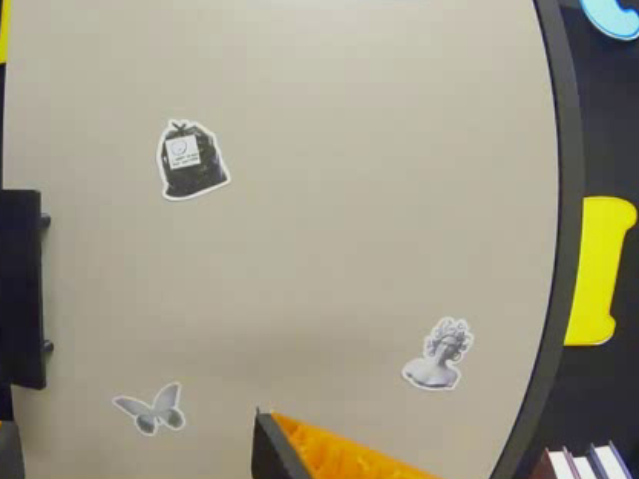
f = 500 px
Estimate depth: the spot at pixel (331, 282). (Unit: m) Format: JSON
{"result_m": 0.289}

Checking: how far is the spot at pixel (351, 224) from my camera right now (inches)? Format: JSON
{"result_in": 11.2}

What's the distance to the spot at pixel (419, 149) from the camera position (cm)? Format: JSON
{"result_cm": 27.9}

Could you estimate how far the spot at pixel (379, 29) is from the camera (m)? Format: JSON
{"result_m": 0.272}

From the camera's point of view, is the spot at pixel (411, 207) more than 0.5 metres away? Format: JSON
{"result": false}

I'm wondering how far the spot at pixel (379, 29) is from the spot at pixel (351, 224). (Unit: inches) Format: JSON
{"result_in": 5.2}

